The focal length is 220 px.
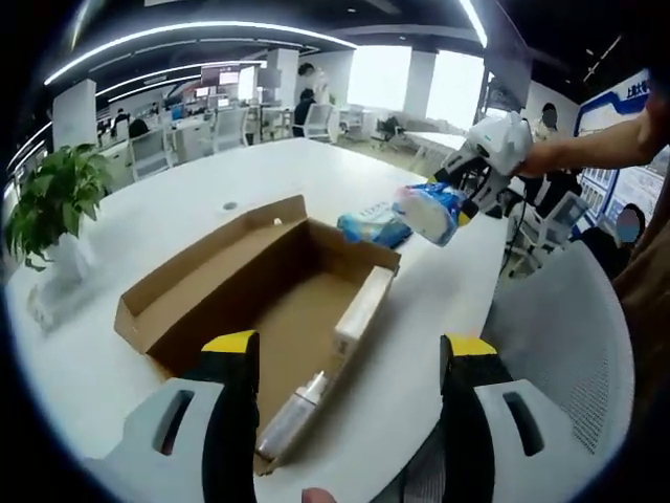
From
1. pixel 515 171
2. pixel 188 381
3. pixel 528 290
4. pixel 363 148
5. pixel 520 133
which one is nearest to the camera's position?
pixel 188 381

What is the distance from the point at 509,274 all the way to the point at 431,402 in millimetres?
2019

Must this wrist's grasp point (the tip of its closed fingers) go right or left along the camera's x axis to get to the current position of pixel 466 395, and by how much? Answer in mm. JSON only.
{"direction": "right", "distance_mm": 47}

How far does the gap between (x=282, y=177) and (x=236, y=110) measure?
7.018 feet

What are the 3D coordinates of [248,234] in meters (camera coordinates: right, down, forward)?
(-0.184, -0.018, 0.397)

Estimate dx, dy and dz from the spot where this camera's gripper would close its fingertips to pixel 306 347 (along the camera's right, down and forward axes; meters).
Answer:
(-0.046, 0.080, 0.131)

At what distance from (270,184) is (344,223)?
0.335 meters

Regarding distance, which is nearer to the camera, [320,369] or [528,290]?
[320,369]

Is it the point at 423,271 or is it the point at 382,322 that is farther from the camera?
the point at 423,271

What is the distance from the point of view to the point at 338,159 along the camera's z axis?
89.2 cm

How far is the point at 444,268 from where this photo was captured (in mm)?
408

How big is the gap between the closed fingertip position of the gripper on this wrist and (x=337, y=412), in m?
0.154

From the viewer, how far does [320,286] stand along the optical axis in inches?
13.39

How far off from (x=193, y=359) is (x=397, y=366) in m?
0.250

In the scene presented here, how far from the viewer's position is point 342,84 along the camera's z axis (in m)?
4.732

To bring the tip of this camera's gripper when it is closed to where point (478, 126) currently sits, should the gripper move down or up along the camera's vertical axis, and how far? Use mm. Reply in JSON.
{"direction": "up", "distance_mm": 196}

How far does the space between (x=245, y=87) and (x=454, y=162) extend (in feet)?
16.543

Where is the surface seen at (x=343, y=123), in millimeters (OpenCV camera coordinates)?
(-18, -2632, 4357)

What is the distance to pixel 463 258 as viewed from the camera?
44.0cm

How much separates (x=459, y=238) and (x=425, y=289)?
227 millimetres

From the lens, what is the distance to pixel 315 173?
0.731m

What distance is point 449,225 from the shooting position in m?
0.268

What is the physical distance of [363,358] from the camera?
9.99 inches

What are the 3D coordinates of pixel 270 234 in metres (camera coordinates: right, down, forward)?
(-0.112, -0.014, 0.323)

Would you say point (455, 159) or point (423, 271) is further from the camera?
point (423, 271)

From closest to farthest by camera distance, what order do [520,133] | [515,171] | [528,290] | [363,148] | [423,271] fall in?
[520,133] → [515,171] → [528,290] → [423,271] → [363,148]

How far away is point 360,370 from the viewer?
0.240 metres
